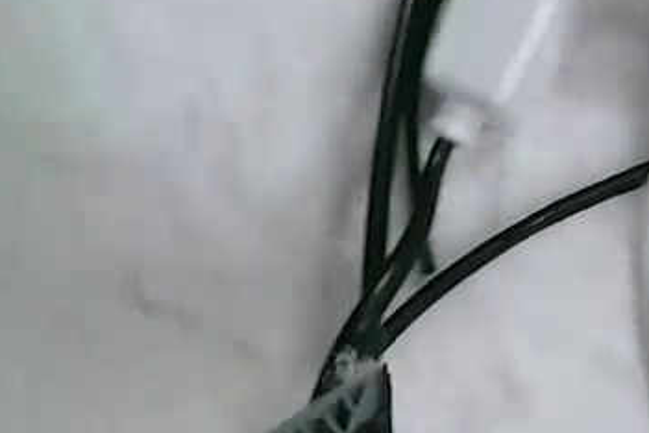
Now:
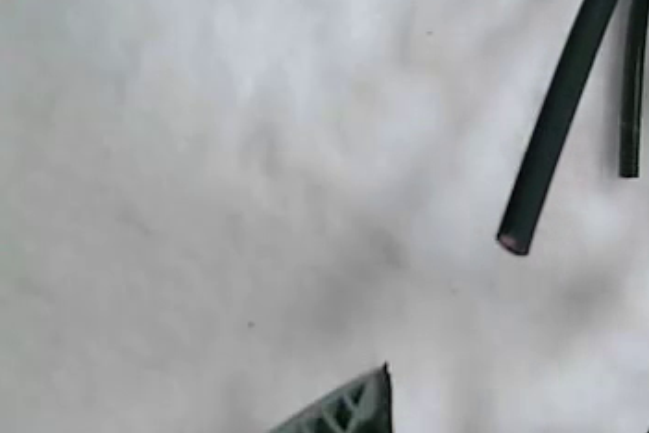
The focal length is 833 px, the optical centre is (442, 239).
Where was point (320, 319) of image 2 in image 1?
[197, 430]
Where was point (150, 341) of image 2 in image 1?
out of view
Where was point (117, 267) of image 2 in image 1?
[26, 419]
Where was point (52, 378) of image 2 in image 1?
out of view
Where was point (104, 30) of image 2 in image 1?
out of view
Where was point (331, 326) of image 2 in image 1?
out of view
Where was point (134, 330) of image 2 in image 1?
out of view
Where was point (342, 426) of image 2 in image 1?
on the gripper
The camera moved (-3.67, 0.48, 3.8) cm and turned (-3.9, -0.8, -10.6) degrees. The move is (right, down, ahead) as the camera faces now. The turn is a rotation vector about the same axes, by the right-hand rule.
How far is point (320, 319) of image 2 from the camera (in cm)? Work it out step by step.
Same point in image 1: (197, 430)
Lens distortion: small
With the camera's turn undone = (197, 430) rotated by (3.9, 0.8, 10.6) degrees = (187, 325)
Parallax in x = 187 - 320 = -133 px
Pixels from centre = 187 - 442 = -255 px
Depth = (focal length * move right - pixels from centre * move ahead) / parallax = (833 * (-3.67) - (-255) * 3.8) / (-133) = (-3057.11 - (-969)) / (-133) = -2088.11 / (-133) = 15.7 cm
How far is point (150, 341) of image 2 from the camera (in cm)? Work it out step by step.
Same point in image 1: out of view, so can't triangulate
Depth ~ 16.1 cm
